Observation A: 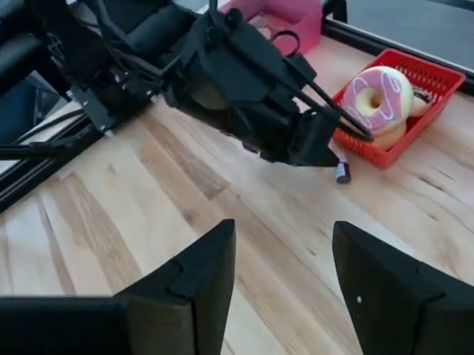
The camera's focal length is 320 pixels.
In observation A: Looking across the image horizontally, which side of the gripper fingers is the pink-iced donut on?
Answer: right
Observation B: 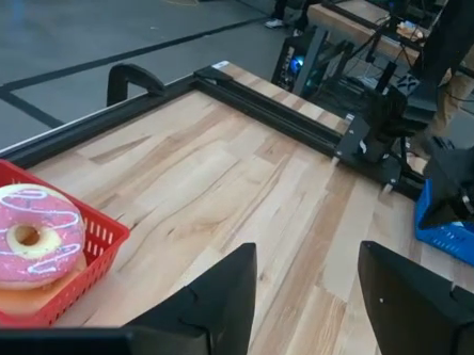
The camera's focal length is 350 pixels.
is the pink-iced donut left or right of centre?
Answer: left
